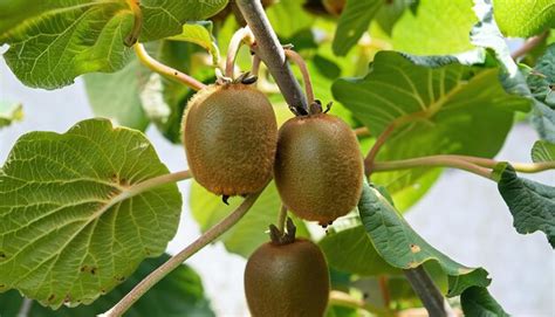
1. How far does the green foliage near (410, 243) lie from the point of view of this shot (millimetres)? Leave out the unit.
832
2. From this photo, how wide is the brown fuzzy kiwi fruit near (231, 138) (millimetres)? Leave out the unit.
49
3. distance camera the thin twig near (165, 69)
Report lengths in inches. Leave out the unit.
36.0
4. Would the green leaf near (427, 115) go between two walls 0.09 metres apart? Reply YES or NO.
NO
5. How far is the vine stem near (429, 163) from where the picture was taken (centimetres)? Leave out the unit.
93.4
